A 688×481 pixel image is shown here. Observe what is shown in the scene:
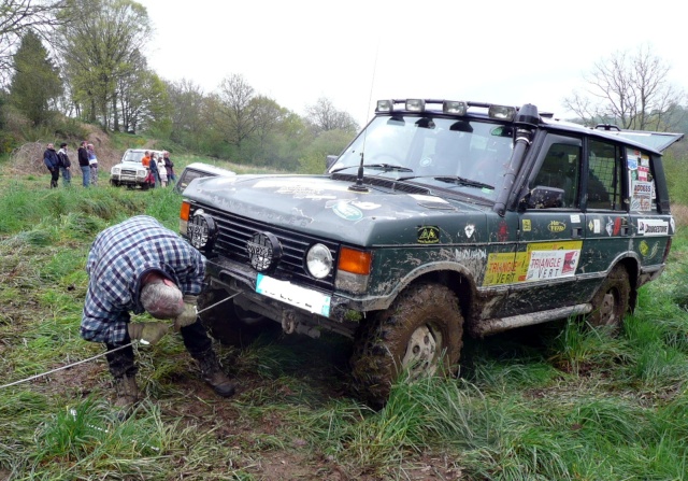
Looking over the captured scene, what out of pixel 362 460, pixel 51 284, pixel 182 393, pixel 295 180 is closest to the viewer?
pixel 362 460

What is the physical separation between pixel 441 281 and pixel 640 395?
1.86 m

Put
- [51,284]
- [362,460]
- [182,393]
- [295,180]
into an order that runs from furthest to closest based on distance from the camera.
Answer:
[51,284] → [295,180] → [182,393] → [362,460]

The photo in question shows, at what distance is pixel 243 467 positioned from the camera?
2.97 metres

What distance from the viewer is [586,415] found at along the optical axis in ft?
12.4

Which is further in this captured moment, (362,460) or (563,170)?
(563,170)

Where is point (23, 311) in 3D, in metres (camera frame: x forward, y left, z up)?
(5.05, 2.78, -0.61)

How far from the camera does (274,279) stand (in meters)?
3.58

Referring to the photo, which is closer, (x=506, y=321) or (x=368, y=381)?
(x=368, y=381)

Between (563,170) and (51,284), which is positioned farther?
(51,284)

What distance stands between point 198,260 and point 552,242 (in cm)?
266

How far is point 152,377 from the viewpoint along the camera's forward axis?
389cm

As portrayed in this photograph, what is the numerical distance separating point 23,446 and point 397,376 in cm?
205

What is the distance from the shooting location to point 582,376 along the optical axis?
15.6 ft

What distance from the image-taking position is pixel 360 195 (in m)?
3.89

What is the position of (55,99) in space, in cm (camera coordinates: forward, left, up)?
(3141, 1557, 759)

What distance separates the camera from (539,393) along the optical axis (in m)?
4.35

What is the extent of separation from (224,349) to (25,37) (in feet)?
93.8

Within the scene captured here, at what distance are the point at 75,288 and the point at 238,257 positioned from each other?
8.71 ft

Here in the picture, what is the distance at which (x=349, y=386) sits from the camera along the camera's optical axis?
12.3ft

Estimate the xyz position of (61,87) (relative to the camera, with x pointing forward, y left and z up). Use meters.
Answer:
(31.39, 15.21, 8.23)

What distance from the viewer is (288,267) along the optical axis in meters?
3.63

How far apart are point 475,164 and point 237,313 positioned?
7.15ft
